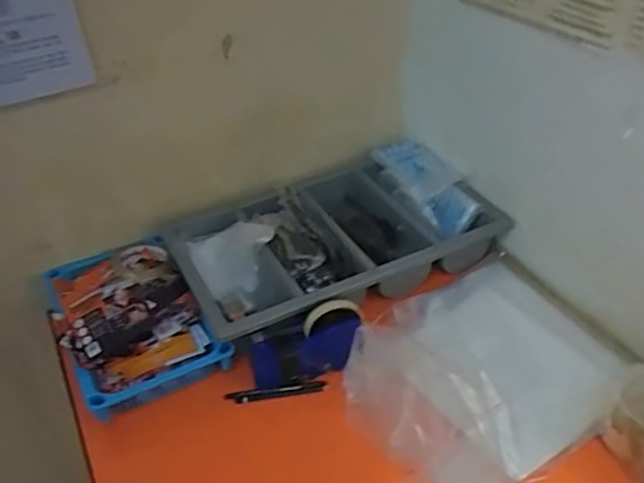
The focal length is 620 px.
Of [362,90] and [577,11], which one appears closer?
[577,11]

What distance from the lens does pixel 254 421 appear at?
832mm

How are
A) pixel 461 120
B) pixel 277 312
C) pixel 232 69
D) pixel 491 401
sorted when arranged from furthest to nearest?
pixel 461 120 > pixel 232 69 > pixel 277 312 > pixel 491 401

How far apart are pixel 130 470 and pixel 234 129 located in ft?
1.823

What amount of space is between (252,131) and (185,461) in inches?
21.38

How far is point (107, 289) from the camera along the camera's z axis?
944 mm

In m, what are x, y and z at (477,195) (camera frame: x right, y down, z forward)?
(0.260, -0.077, 1.034)

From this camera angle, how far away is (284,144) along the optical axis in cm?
111.9

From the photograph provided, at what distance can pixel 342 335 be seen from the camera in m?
0.845

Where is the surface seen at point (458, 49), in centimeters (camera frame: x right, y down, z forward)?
(24.3, -34.3, 110.3)

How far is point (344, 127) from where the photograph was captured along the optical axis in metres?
1.178

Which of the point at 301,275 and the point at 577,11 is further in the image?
the point at 301,275

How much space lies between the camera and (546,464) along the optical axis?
29.10 inches

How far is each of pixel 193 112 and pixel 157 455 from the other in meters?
0.523

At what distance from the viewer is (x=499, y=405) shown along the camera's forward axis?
761mm

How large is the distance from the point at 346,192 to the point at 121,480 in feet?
2.031

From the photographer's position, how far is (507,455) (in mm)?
740

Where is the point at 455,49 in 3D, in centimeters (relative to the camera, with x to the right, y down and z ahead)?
(23.9, -34.4, 110.6)

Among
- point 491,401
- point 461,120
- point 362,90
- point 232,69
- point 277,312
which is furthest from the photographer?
point 461,120

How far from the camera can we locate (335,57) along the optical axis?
100.4 cm

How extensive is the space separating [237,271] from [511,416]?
18.22 inches

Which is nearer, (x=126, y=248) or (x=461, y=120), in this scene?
(x=126, y=248)

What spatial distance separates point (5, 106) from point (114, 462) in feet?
1.677
